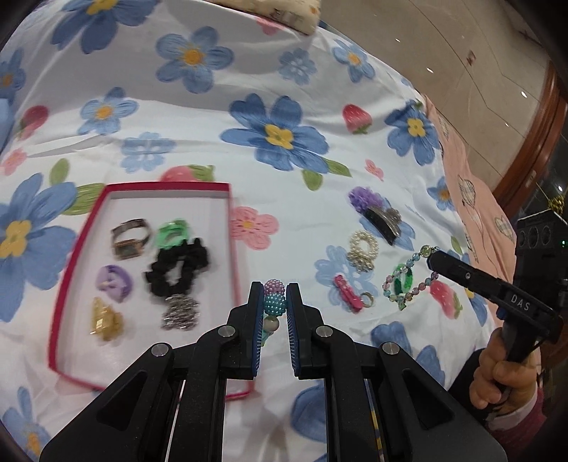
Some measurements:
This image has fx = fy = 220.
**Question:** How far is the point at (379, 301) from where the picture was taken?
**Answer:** 29.3 centimeters.

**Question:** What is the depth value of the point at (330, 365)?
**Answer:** 6.3 centimeters.

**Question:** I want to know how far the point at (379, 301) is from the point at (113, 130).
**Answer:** 58.5 centimeters.

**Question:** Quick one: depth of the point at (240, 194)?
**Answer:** 35.5 centimeters.

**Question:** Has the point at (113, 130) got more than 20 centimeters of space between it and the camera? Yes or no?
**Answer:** Yes.

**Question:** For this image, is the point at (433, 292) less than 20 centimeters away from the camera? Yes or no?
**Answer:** No.

